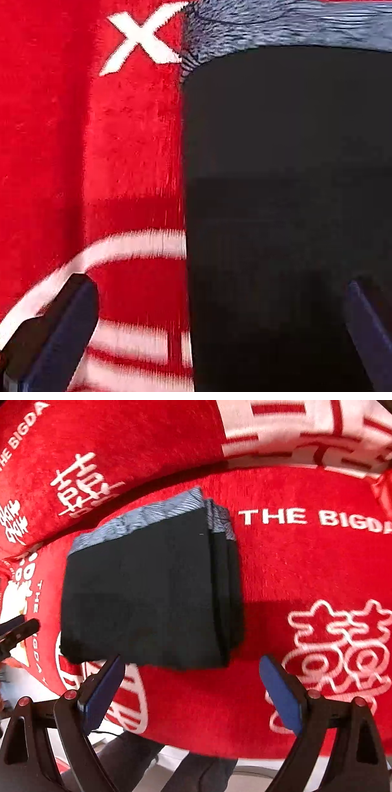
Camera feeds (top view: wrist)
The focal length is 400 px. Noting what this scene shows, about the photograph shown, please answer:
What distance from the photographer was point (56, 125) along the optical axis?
0.267 m

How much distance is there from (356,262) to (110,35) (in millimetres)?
237

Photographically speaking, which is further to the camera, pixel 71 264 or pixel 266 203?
pixel 71 264

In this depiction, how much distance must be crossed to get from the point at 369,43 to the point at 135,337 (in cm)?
21.3

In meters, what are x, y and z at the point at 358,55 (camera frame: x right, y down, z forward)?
(0.077, -0.066, 0.169)

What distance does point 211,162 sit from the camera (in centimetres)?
17.0

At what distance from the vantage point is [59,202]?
0.849 feet

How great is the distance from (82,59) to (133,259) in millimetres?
153

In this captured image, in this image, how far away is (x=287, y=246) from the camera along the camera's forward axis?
0.159 meters

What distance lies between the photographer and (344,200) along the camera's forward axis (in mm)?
162

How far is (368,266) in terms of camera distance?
159 mm

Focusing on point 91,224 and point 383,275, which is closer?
point 383,275

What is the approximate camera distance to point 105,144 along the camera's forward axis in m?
0.267

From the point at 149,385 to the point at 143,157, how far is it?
0.478ft

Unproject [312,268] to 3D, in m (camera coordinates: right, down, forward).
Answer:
(0.047, 0.030, 0.158)

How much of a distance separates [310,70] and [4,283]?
8.71 inches

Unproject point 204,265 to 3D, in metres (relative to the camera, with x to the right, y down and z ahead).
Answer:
(0.004, 0.029, 0.168)

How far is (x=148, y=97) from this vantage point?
0.861ft

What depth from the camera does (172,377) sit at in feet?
0.747

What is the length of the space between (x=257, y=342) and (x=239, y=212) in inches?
2.18

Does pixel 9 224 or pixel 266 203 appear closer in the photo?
pixel 266 203
